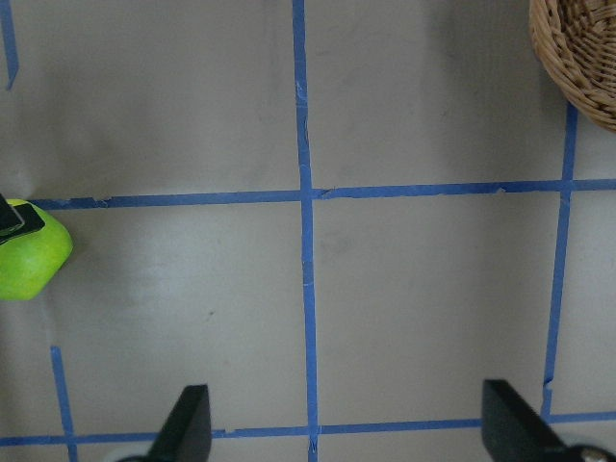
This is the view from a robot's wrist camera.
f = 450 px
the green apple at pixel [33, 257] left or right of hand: Left.
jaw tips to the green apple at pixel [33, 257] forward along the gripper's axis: 19 cm.
